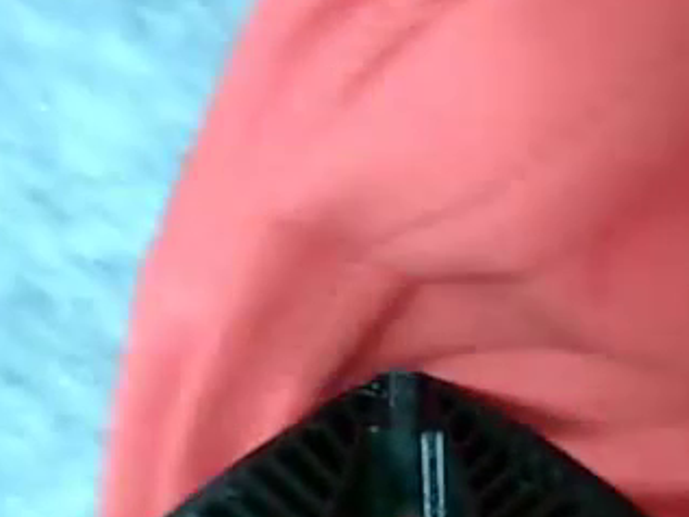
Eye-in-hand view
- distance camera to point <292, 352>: 11.7 centimeters
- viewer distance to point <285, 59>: 10.1 centimeters
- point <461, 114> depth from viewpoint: 10.0 centimeters
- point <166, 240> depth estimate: 11.1 centimeters
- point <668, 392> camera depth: 11.8 centimeters
